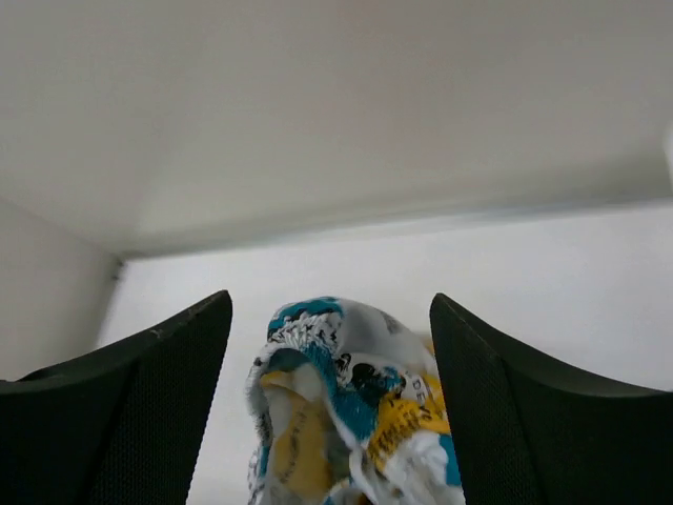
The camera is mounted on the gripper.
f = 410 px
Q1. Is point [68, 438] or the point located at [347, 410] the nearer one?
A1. Point [68, 438] is the nearer one.

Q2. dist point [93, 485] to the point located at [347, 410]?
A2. About 9 inches.

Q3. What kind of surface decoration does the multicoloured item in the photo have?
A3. It has a printed pattern in blue, yellow, black and white.

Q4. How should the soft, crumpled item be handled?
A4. Pinch a fold gently and lift slowly.

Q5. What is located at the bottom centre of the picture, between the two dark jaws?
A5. It is a crumpled piece of colourful cloth.

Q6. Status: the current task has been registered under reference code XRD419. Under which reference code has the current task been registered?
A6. The current task has been registered under reference code XRD419.

